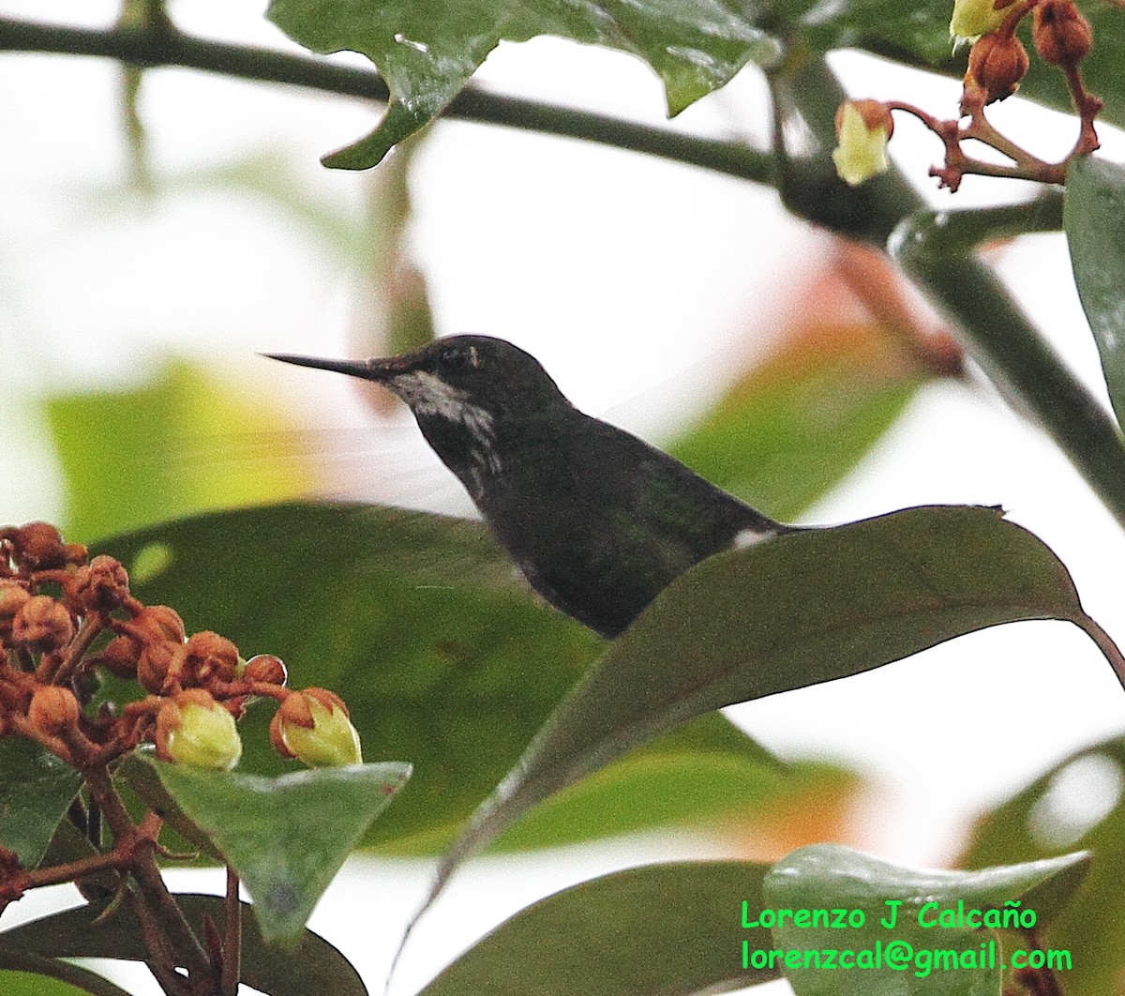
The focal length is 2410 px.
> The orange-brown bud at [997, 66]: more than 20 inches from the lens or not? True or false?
false
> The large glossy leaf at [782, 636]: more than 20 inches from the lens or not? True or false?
false
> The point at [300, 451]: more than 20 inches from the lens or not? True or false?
false
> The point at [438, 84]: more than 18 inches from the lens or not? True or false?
false
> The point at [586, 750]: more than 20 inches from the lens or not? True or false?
false
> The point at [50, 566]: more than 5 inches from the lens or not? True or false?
true
